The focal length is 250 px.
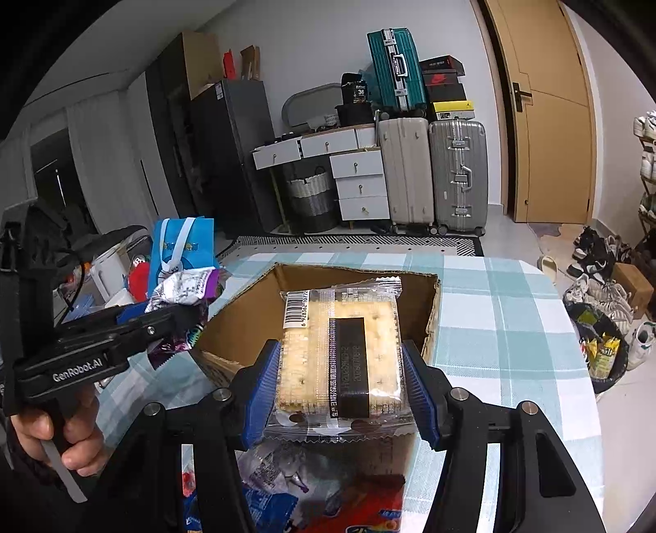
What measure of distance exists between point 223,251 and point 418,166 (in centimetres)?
176.3

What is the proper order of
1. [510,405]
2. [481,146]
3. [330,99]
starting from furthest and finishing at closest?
[330,99]
[481,146]
[510,405]

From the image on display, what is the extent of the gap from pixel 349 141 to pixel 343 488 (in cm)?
171.9

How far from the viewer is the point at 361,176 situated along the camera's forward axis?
5.180 ft

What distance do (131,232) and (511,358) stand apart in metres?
2.23

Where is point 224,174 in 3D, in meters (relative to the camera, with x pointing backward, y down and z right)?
(-1.954, -0.999, -1.041)

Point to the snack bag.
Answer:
(185,286)

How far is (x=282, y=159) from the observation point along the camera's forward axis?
1668 mm

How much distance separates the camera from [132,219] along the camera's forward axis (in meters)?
2.50

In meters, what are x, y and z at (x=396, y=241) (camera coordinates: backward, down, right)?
(-1.585, -0.279, 0.364)

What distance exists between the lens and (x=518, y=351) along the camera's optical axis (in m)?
0.24

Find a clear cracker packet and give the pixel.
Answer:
(341, 349)

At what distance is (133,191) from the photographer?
7.913 ft

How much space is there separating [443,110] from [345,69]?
0.95 metres

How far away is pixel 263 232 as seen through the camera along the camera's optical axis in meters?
2.15

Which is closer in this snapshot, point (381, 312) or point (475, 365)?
point (381, 312)

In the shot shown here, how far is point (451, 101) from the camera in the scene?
115.6 cm

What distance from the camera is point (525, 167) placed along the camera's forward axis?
51.47 inches
